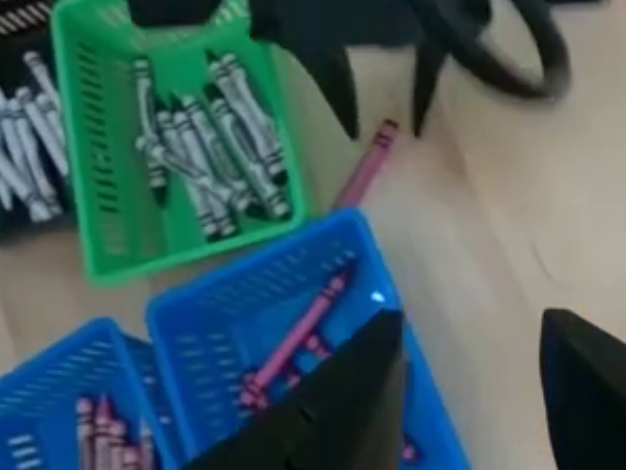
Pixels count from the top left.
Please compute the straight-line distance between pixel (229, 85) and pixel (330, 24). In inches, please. Around 6.9 in.
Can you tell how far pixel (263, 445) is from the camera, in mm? Around 64 mm.
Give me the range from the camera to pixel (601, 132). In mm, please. Around 323 mm.
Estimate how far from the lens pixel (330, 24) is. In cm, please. Around 21.7 cm.
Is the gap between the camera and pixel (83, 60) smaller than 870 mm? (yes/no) Yes.
